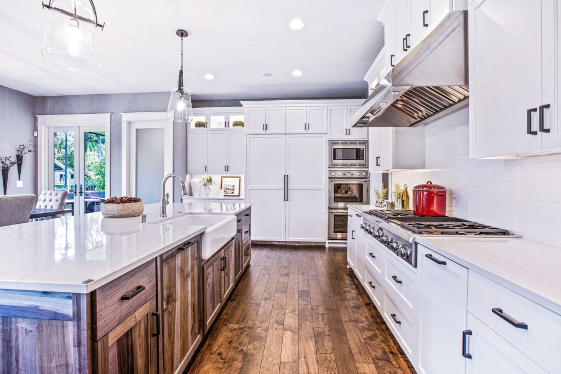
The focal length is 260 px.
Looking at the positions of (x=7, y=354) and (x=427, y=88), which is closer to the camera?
(x=7, y=354)

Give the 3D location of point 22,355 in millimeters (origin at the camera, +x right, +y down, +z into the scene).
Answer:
(-828, 542, 847)

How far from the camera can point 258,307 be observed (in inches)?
95.3

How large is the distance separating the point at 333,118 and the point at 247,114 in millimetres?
1556

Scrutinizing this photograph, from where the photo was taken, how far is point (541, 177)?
1398mm

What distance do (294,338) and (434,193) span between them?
64.5 inches

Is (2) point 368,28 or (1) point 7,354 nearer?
(1) point 7,354

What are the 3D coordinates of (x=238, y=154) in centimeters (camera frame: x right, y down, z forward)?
(-80, -62, 506)

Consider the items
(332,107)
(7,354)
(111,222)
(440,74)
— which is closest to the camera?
(7,354)

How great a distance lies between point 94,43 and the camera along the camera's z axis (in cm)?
169

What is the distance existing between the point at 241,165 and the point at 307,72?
206cm

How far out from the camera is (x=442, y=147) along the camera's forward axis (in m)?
2.35

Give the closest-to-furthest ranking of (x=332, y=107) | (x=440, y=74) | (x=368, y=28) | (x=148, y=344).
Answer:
(x=148, y=344)
(x=440, y=74)
(x=368, y=28)
(x=332, y=107)

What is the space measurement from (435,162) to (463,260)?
1.65 m

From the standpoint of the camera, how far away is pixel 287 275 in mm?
3238

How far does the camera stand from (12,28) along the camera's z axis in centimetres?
300

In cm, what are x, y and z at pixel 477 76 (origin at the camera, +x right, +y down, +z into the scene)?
(106, -60, 142)

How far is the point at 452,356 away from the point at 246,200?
390 centimetres

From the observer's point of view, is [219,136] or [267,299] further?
[219,136]

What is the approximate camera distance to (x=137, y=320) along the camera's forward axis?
105cm

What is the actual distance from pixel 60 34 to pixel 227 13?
63.4 inches

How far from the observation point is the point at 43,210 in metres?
3.74

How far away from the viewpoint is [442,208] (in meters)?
2.23
